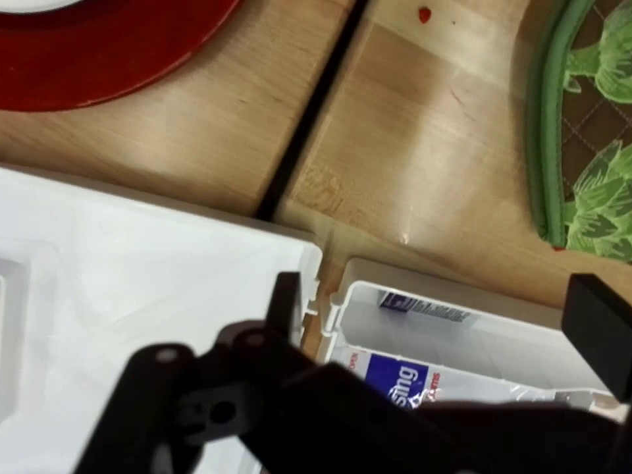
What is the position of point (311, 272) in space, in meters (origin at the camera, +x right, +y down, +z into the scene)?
(-0.003, 0.021, 0.294)

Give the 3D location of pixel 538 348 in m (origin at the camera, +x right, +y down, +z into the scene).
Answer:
(0.143, 0.072, 0.303)

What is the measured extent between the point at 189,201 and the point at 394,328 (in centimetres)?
14.2

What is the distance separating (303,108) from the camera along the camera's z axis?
0.878 feet

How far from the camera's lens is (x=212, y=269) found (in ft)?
0.959

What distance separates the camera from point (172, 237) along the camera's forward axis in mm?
284

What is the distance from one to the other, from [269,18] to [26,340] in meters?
0.239

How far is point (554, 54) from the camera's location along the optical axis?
0.750 ft

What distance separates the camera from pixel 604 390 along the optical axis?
27.8cm

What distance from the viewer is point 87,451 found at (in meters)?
0.083

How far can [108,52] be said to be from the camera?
235mm

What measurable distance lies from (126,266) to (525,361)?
24.7 cm

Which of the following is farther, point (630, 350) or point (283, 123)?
point (283, 123)

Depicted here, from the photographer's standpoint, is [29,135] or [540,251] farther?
[540,251]

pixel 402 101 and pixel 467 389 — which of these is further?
pixel 467 389

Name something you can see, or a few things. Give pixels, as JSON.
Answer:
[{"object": "clear plastic packet", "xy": [398, 380]}]

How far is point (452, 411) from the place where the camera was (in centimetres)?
9.2
